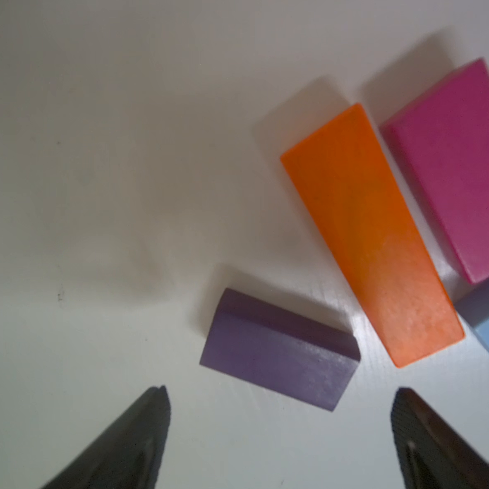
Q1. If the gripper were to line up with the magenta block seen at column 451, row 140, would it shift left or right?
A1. right

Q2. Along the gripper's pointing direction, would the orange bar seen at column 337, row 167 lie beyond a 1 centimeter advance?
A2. Yes

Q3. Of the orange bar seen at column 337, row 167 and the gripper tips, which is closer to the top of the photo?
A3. The orange bar seen at column 337, row 167

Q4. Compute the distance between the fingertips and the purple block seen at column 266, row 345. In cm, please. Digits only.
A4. 2.0

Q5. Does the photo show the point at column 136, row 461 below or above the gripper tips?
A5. Below

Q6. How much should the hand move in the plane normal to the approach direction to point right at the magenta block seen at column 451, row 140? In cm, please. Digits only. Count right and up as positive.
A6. [5.0, 7.7]

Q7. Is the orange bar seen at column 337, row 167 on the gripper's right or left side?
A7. right

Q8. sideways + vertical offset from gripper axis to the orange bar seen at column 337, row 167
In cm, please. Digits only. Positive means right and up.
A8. [1.8, 6.9]

